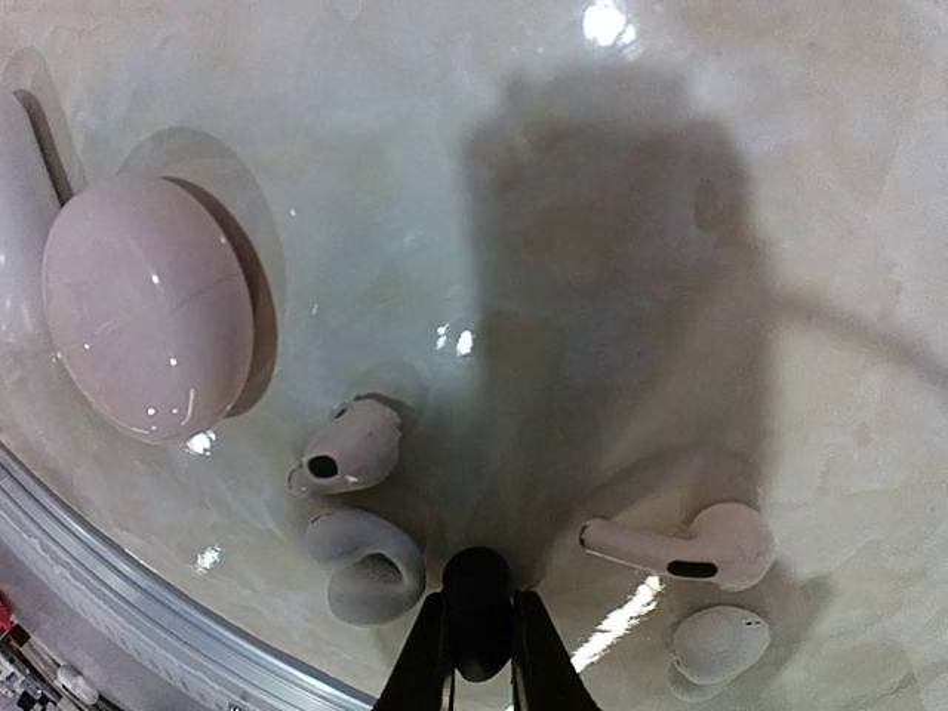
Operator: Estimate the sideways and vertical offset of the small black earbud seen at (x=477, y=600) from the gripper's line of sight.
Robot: left 0.001 m, up 0.009 m
